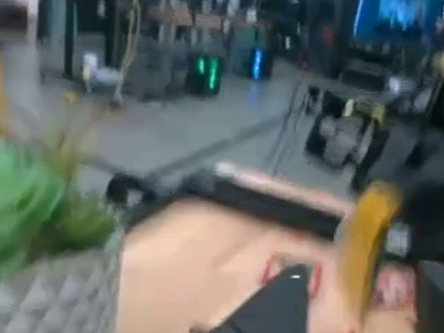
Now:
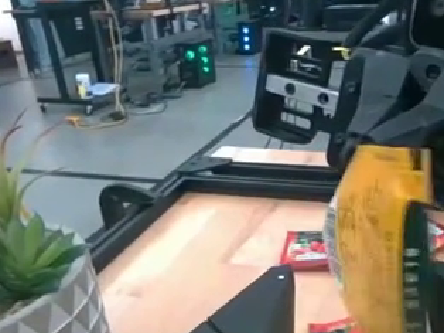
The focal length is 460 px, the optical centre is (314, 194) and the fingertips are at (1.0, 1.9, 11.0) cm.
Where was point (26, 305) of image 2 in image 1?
[75, 255]
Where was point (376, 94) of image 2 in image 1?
[393, 153]
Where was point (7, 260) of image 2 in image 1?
[66, 216]
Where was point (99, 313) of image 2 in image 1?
[119, 280]
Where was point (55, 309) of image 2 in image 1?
[97, 267]
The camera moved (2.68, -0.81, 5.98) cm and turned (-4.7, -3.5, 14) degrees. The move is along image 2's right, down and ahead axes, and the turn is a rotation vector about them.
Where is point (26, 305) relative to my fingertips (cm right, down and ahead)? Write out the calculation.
Same point in image 1: (75, 255)
Lens distortion: small
Corrected for the turn = (75, 255) rotated by (4.7, 3.5, -14) degrees = (128, 266)
Parallax in x = 128 - 26 = 102 px
Pixels from centre = 128 - 314 = -186 px
Depth = (focal length * move right - pixels from centre * move ahead) / parallax = (460 * 2.68 - (-186) * 5.98) / 102 = (1232.8 - (-1112.28)) / 102 = 2345.08 / 102 = 23.0 cm
Right of the camera ~ -14.7 cm
Down from the camera ~ 5.6 cm
Offset = (right, down, depth) - fingertips = (-14.7, 5.6, 23.0) - (1.0, 1.9, 11.0) = (-15.7, 3.7, 12.0) cm
Would closing now pinch that exact spot? no
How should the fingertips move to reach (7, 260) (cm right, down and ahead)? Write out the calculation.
Same point in image 1: (66, 216)
Lens distortion: small
Corrected for the turn = (66, 216) rotated by (4.7, 3.5, -14) degrees = (110, 232)
Parallax in x = 110 - 7 = 103 px
Pixels from centre = 110 - 314 = -204 px
Depth = (focal length * move right - pixels from centre * move ahead) / parallax = (460 * 2.68 - (-204) * 5.98) / 103 = (1232.8 - (-1219.92)) / 103 = 2452.72 / 103 = 23.8 cm
Right of the camera ~ -16.1 cm
Down from the camera ~ 3.4 cm
Offset = (right, down, depth) - fingertips = (-16.1, 3.4, 23.8) - (1.0, 1.9, 11.0) = (-17.1, 1.5, 12.8) cm
Would closing now pinch that exact spot? no
